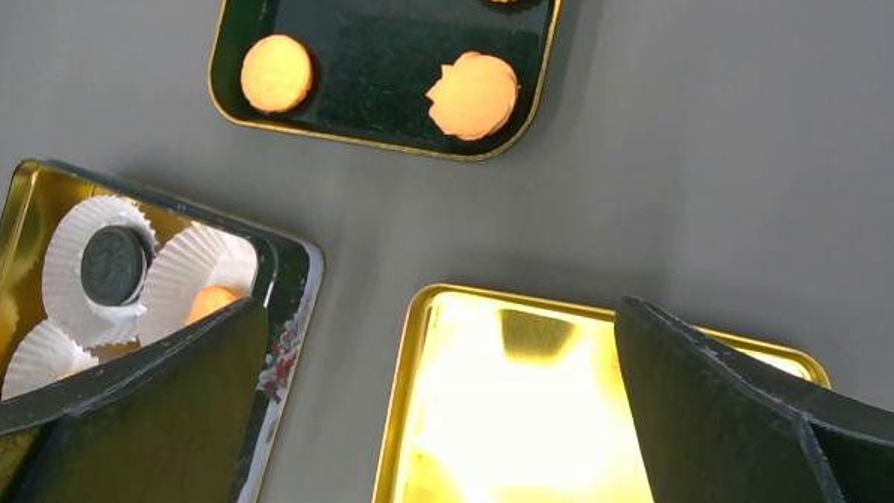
> Fingertips to the black sandwich cookie near <113, 264>: how far? A rough figure will do.
The straight-line distance between the gripper tips and the black sandwich cookie near <113, 264> is 262 millimetres.
> Determine if the gold lid near <574, 436> is positioned left of the end effector.
No.
> Looking down the gripper's axis, how far ahead of the tips is the gold lid near <574, 436>? A rough figure will do.
Along the gripper's pointing direction, the gold lid near <574, 436> lies ahead of the fingertips by 16 millimetres.
